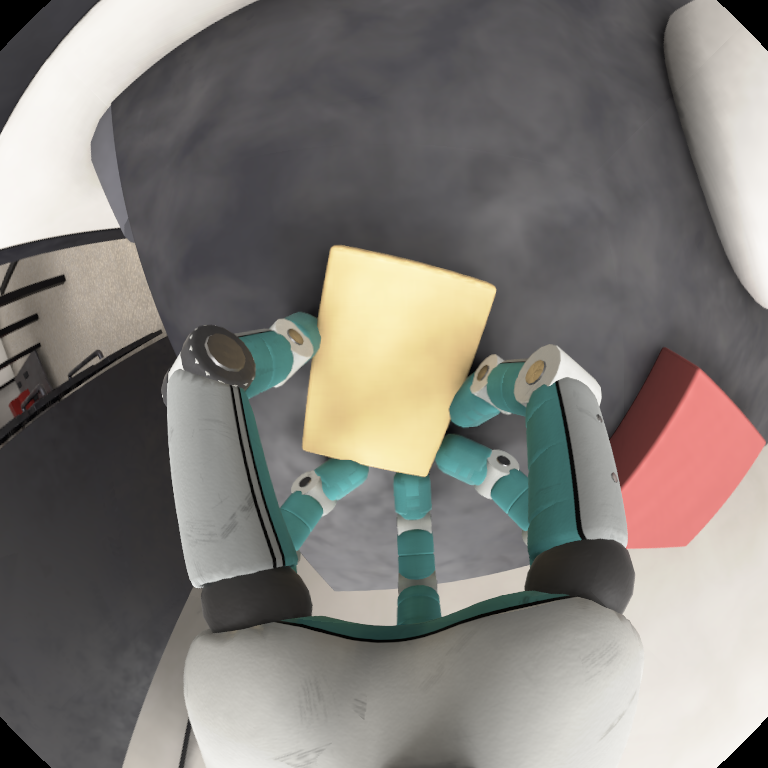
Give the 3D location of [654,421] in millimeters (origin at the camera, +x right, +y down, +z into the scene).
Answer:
(132, 18, 107)

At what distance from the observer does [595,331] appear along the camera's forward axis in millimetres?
113

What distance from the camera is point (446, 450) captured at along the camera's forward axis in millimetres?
127

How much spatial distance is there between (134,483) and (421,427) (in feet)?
2.08

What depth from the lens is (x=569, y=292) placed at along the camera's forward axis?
4.22 inches

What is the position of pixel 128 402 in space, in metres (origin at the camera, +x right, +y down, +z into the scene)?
(-0.532, 0.038, 0.481)

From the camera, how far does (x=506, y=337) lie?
0.12 metres

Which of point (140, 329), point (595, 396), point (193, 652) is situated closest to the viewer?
point (193, 652)

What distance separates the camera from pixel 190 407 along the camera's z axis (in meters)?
0.05

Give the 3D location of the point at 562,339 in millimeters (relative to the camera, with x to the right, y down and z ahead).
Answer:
(77, -19, 116)

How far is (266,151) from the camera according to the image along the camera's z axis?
9.0 centimetres

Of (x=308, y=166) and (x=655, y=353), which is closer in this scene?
(x=308, y=166)

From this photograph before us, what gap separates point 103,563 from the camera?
1.014ft

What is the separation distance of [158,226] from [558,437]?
0.17 m

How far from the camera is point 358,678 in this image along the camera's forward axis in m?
0.03

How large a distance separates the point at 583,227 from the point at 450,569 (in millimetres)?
226

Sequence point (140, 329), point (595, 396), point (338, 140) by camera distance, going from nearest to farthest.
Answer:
point (595, 396) < point (338, 140) < point (140, 329)

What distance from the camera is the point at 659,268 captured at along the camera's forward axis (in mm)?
96

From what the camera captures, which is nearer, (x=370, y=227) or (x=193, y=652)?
(x=193, y=652)

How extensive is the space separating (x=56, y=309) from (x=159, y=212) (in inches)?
53.22

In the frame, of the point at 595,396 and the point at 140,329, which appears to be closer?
the point at 595,396

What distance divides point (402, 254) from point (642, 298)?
0.376 ft
